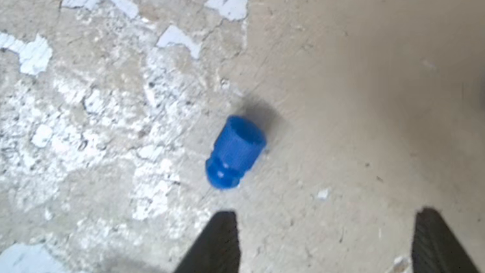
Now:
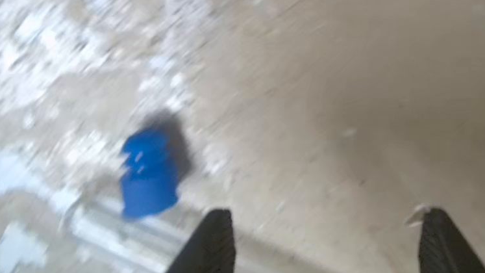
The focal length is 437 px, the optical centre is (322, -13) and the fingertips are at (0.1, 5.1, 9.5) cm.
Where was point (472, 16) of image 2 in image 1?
[422, 72]
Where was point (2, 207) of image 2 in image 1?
out of view
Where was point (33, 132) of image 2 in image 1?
[52, 224]
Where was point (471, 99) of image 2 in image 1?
[432, 150]
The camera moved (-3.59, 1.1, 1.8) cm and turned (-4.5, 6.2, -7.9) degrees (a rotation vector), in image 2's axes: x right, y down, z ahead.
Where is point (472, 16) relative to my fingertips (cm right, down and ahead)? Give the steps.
Match in image 1: (422, 72)
Lens distortion: small
With the camera's turn undone = (422, 72) rotated by (4.5, -6.2, 7.9) degrees = (363, 45)
Disparity in x = 363 - 472 = -109 px
Pixels from centre = 363 - 322 = 41 px
Depth = (focal length * move right - pixels from centre * move ahead) / disparity = (437 * (-3.59) - 41 * 1.8) / (-109) = (-1568.83 - 73.8) / (-109) = -1642.63 / (-109) = 15.1 cm
Right of the camera = (x - centre x) * depth / focal length = (472 - 322) * 15.1 / 437 = 5.2 cm
Down from the camera = (y - centre y) * depth / focal length = (16 - (-13)) * 15.1 / 437 = 1.0 cm
From the fingertips = (right, down, depth) - fingertips = (5.2, 1.0, 15.1) - (0.1, 5.1, 9.5) = (5.1, -4.1, 5.6) cm
Between the fingers? no
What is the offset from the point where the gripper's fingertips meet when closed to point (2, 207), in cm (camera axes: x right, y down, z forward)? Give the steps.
Match in image 1: out of view, so can't triangulate
Depth ~ 13.4 cm
Right of the camera ~ -9.9 cm
Down from the camera ~ 6.3 cm
From the fingertips = (right, down, depth) - fingertips = (-9.9, 6.3, 13.4) - (0.1, 5.1, 9.5) = (-10.0, 1.2, 3.9) cm
Between the fingers? no
